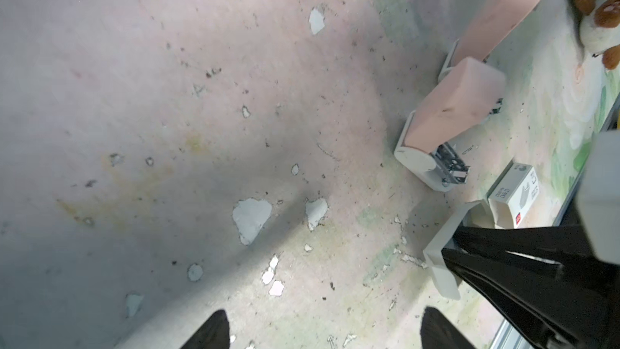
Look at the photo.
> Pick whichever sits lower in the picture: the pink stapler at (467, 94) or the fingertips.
The fingertips
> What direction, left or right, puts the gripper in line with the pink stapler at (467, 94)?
Right
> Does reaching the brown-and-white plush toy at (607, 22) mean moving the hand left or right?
Right
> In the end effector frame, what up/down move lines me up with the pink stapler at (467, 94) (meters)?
Up by 0.067 metres
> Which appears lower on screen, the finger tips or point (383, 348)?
Point (383, 348)
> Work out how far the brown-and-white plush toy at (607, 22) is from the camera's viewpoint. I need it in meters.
0.281 metres
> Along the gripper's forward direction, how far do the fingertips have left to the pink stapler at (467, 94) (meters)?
0.040 metres
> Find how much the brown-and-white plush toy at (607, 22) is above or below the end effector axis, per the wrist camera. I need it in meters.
Up by 0.096 metres
